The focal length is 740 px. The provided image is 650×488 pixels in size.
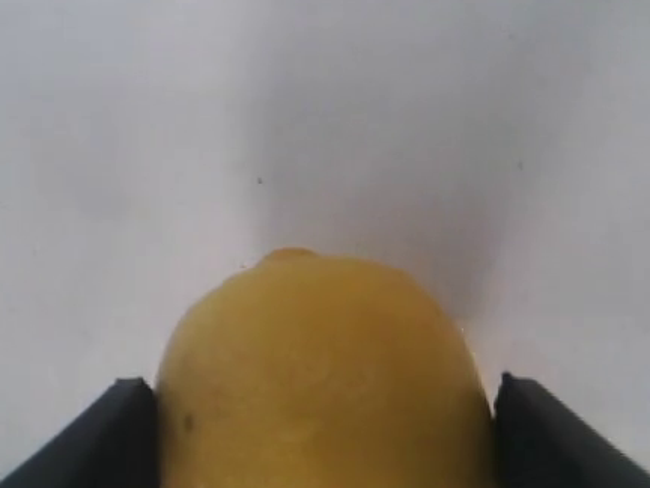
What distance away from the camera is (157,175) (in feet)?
0.58

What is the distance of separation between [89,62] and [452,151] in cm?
9.1

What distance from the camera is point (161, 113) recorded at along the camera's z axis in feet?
0.58

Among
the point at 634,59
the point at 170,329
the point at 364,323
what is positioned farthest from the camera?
the point at 170,329

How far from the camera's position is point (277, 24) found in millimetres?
168

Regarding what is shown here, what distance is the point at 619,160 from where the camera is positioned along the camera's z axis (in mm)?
147

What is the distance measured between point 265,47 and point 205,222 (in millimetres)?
42

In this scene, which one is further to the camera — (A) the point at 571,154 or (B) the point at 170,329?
(B) the point at 170,329

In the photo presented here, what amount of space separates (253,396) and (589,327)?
0.257 ft

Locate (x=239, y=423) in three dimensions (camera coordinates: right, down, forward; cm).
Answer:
(-1.2, 2.4, 10.1)

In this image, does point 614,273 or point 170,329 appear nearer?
point 614,273

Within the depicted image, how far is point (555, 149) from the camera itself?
0.15 m

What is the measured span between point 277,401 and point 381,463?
0.02 m

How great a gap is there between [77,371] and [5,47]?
0.08 m

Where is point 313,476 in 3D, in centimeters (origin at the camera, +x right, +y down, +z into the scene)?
(-0.1, 3.0, 9.7)

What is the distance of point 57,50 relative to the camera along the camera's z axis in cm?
18.3

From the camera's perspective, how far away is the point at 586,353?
14.9 cm

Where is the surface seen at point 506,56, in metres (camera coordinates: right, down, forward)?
(0.037, -0.039, 0.153)

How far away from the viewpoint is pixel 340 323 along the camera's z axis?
4.09 inches

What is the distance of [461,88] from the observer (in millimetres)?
156

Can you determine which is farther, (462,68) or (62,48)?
(62,48)

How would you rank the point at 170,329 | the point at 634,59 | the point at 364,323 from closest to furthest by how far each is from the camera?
the point at 364,323 → the point at 634,59 → the point at 170,329

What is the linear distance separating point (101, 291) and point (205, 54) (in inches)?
2.43
